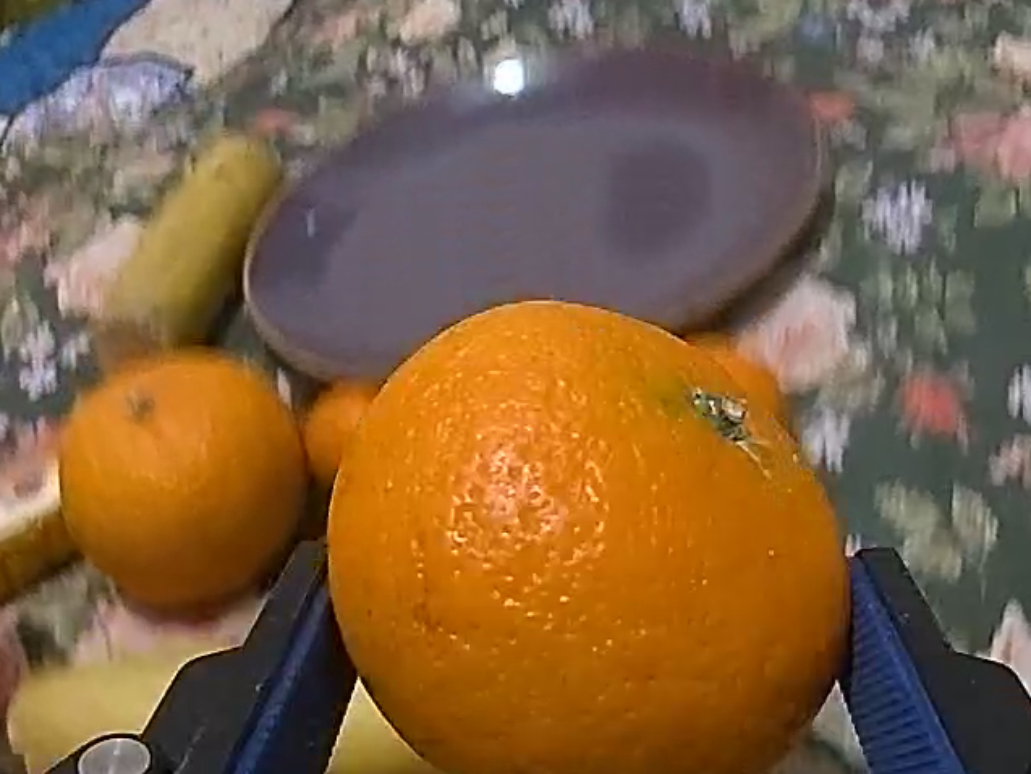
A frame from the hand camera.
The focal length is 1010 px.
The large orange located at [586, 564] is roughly 5.7 cm across.
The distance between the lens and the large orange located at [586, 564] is 9.1 cm.
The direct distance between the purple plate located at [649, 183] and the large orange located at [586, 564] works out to 25.5 cm.
